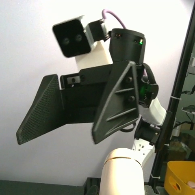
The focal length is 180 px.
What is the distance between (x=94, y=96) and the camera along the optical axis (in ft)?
0.76

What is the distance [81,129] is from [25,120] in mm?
567

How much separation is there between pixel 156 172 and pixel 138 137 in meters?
0.34

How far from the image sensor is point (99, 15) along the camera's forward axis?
2.162ft

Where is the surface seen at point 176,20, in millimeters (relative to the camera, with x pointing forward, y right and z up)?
(665, 315, 305)

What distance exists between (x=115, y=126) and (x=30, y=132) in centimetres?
8.6

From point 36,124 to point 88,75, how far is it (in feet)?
0.27

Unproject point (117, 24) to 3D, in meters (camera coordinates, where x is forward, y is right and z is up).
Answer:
(0.666, 0.076, 0.275)

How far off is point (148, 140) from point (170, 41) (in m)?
0.41

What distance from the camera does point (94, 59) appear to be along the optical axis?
0.722ft

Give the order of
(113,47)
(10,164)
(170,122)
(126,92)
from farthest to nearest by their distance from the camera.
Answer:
(10,164) > (170,122) > (113,47) > (126,92)

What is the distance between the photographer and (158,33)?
2.209ft

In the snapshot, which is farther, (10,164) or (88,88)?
(10,164)

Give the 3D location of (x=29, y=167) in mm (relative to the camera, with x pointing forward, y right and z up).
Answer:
(758, -274, -288)

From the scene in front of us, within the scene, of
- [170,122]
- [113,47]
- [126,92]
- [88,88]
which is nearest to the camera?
[126,92]

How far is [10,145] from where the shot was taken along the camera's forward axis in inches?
29.08

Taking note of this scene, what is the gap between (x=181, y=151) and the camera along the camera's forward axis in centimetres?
278.4

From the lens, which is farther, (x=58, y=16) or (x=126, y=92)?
(x=58, y=16)

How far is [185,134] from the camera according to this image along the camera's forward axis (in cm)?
265.9

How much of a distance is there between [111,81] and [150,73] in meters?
0.18

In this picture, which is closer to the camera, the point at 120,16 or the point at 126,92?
the point at 126,92

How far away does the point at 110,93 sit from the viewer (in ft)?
0.53

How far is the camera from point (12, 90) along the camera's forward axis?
0.70 meters
